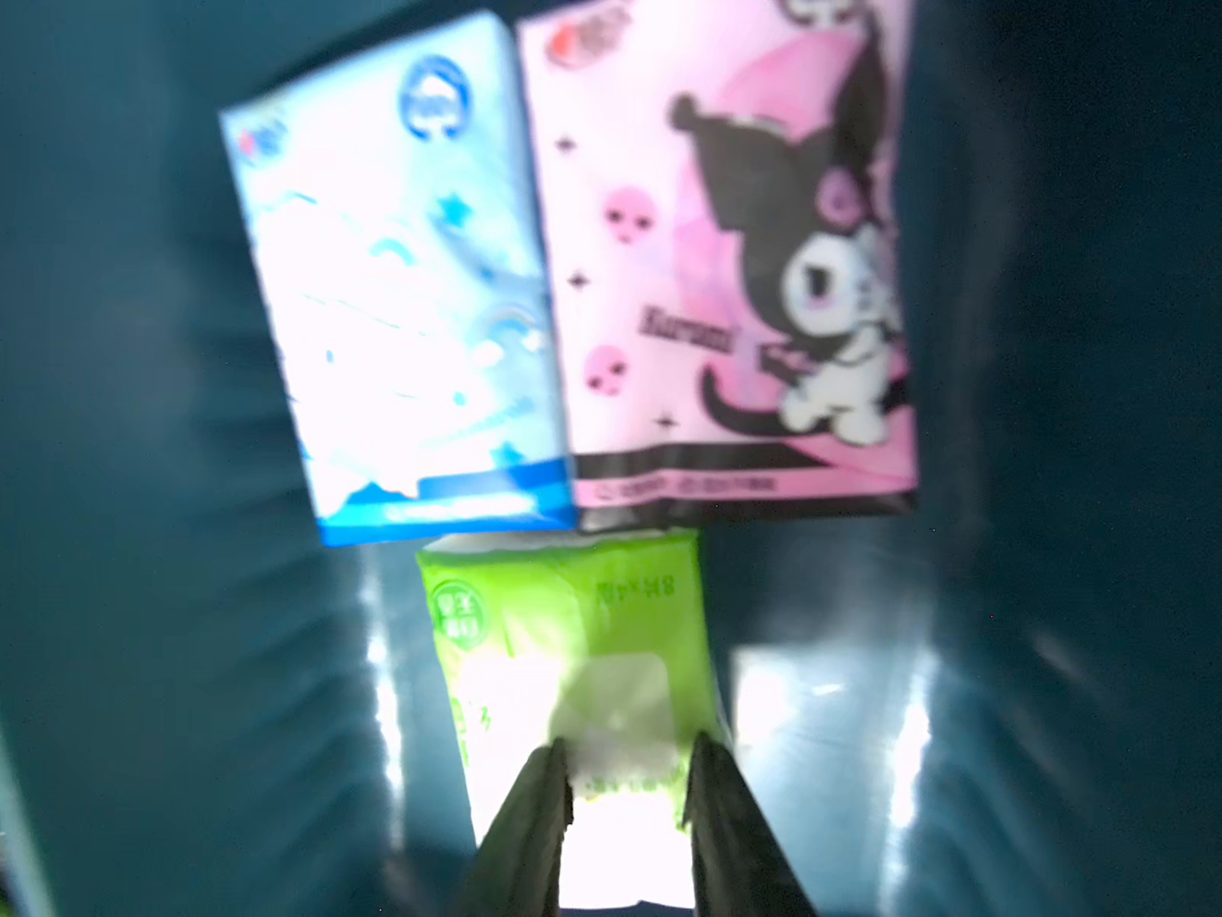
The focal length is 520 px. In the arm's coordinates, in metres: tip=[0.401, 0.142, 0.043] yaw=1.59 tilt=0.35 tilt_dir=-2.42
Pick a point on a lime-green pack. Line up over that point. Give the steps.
Lime-green pack: pixel (570, 636)
Spot straight below the gripper: (624, 764)
Gap right in the image ≈ -0.009 m
Gap up in the image ≈ 0.024 m
Image right, in the arm's axes = (cos(yaw), sin(yaw)) = (cos(1.59), sin(1.59)) = (-0.019, 1.000)
Image up, in the arm's axes = (-sin(yaw), cos(yaw)) = (-1.000, -0.019)
Move = gap right * image right + gap up * image up = -0.009 * (-0.019, 1.000) + 0.024 * (-1.000, -0.019) = (-0.024, -0.009) m
New position = tip + move = (0.401, 0.142) + (-0.024, -0.009) = (0.377, 0.133) m
Length of the move = sqrt((-0.024)^2 + (-0.009)^2) = 0.026 m
Lined up to begin with (within 0.02 m)? 0.026 >= 0.02, so no
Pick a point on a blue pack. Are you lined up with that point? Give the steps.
Blue pack: pixel (403, 301)
Spot straight below the gripper: (624, 764)
Gap right in the image ≈ -0.037 m
Gap up in the image ≈ 0.077 m
Image right, in the arm's axes = (cos(yaw), sin(yaw)) = (cos(1.59), sin(1.59)) = (-0.019, 1.000)
Image up, in the arm's axes = (-sin(yaw), cos(yaw)) = (-1.000, -0.019)
Move = gap right * image right + gap up * image up = -0.037 * (-0.019, 1.000) + 0.077 * (-1.000, -0.019) = (-0.076, -0.038) m
New position = tip + move = (0.401, 0.142) + (-0.076, -0.038) = (0.325, 0.104) m
Length of the move = sqrt((-0.076)^2 + (-0.038)^2) = 0.085 m
Lined up (within 0.02 m)? 0.085 >= 0.02, so no
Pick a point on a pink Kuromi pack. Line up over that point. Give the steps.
Pink Kuromi pack: pixel (728, 262)
Spot straight below the gripper: (624, 764)
Gap right in the image ≈ 0.016 m
Gap up in the image ≈ 0.081 m
Image right, in the arm's axes = (cos(yaw), sin(yaw)) = (cos(1.59), sin(1.59)) = (-0.019, 1.000)
Image up, in the arm's axes = (-sin(yaw), cos(yaw)) = (-1.000, -0.019)
Move = gap right * image right + gap up * image up = 0.016 * (-0.019, 1.000) + 0.081 * (-1.000, -0.019) = (-0.081, 0.014) m
New position = tip + move = (0.401, 0.142) + (-0.081, 0.014) = (0.320, 0.156) m
Length of the move = sqrt((-0.081)^2 + 0.014^2) = 0.082 m
Lined up to begin with (within 0.02 m)? 0.082 >= 0.02, so no
